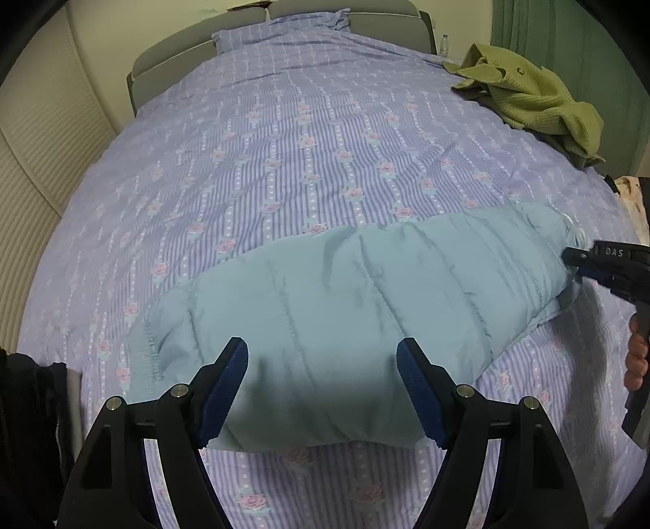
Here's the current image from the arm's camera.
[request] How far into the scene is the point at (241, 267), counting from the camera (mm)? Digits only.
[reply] 189
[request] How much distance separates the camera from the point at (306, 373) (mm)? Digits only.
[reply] 143
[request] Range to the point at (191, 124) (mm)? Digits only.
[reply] 479
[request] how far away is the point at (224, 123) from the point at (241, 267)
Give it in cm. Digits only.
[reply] 43.2
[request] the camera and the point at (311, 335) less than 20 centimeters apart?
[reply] Yes.
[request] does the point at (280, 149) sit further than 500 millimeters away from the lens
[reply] No.
